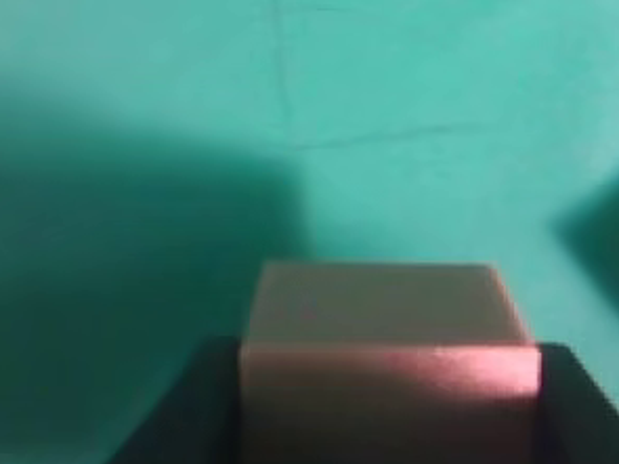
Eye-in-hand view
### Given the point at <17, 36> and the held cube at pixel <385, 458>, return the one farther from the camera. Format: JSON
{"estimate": "point at <17, 36>"}

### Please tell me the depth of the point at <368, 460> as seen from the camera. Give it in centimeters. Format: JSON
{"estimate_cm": 10.8}

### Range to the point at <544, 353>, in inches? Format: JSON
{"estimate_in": 4.5}

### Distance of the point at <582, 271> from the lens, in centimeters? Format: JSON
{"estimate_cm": 16.5}

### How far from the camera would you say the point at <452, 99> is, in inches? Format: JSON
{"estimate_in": 6.6}

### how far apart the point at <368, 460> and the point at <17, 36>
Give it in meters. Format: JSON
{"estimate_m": 0.109}

